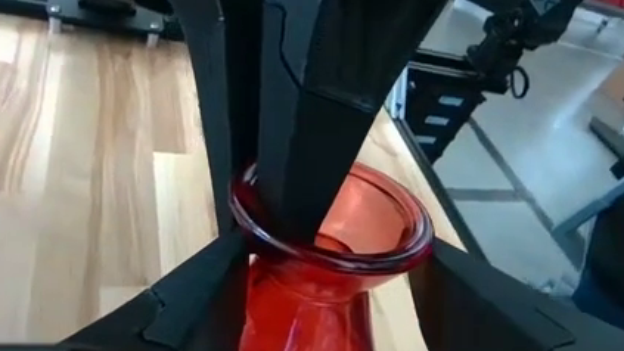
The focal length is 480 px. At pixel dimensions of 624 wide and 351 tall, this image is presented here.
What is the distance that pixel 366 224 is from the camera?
0.131m

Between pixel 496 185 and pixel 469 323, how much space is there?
7.846ft

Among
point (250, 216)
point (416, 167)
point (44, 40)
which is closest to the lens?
point (250, 216)

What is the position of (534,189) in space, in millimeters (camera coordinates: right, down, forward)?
(1109, 70, 2420)

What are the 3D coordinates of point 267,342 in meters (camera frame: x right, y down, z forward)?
(-0.010, 0.039, 0.110)

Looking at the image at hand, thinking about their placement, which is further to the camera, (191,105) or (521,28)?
(521,28)

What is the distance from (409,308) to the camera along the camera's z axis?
428 mm

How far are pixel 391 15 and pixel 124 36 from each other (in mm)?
530

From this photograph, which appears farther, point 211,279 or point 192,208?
point 192,208

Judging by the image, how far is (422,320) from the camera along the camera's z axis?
10.0 centimetres

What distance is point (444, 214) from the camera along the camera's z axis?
0.544m

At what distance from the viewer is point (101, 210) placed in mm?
382

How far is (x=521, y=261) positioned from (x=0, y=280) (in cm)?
199.5

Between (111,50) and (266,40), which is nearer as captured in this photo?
(266,40)

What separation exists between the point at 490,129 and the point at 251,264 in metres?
2.787

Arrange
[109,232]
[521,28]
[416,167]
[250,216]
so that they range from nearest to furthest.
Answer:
[250,216]
[109,232]
[416,167]
[521,28]

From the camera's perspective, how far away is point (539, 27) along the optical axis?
73.3 cm

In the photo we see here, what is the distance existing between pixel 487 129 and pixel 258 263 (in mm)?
2774

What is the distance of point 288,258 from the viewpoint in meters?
0.100

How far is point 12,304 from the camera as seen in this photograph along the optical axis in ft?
1.004

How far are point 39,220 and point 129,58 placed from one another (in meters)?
0.245

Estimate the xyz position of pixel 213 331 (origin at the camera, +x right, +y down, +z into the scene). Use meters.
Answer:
(-0.015, 0.024, 0.073)

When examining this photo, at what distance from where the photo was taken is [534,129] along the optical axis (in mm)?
2901
